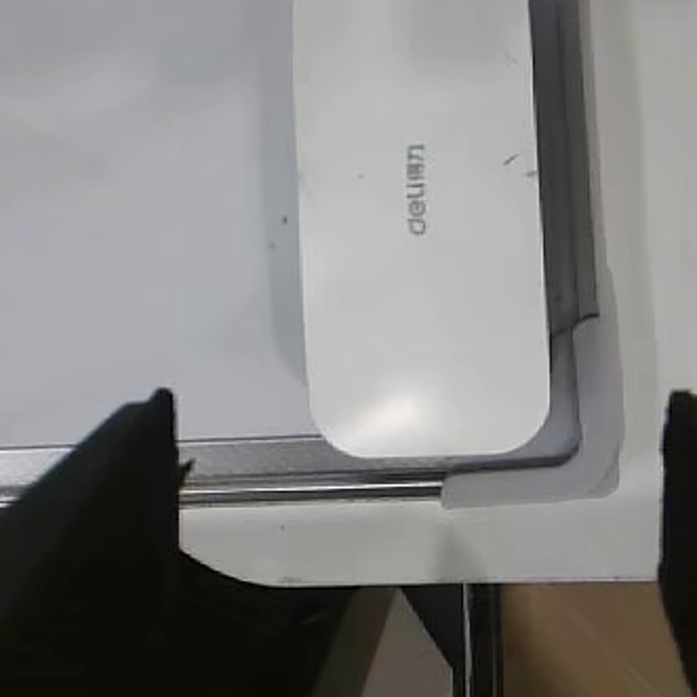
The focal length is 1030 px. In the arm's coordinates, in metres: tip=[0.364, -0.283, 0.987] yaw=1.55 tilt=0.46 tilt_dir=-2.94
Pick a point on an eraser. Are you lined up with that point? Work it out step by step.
Eraser: at (420, 201)
Going straight down, the gripper lands at: (463, 359)
Offset right in the image ≈ -0.012 m
Offset up in the image ≈ 0.041 m
Image right, in the arm's axes = (cos(yaw), sin(yaw)) = (cos(1.55), sin(1.55)) = (0.021, 1.000)
Image up, in the arm's axes = (-sin(yaw), cos(yaw)) = (-1.000, 0.021)
Move = offset right * image right + offset up * image up = -0.012 * (0.021, 1.000) + 0.041 * (-1.000, 0.021) = (-0.041, -0.011) m
Goal = tip + move = (0.364, -0.283) + (-0.041, -0.011) = (0.323, -0.294) m
Length of the move = sqrt((-0.041)^2 + (-0.011)^2) = 0.042 m
Lined up (within 0.02 m)? 0.042 >= 0.02, so no
